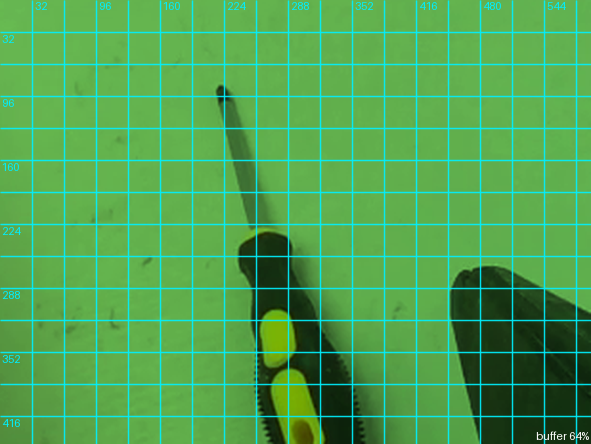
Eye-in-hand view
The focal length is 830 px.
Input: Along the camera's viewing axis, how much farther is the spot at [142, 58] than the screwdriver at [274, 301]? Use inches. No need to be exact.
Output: Approximately 5 inches.
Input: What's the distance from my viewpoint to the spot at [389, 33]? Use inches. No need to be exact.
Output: It's roughly 14 inches from the lens.
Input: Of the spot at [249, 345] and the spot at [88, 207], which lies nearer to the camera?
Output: The spot at [249, 345] is the nearer one.
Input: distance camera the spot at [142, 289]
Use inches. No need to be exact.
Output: Close to 12 inches.
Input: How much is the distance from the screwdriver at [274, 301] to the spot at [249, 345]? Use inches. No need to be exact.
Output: My estimate is 1 inch.
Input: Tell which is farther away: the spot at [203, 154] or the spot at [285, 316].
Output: The farther one is the spot at [203, 154].
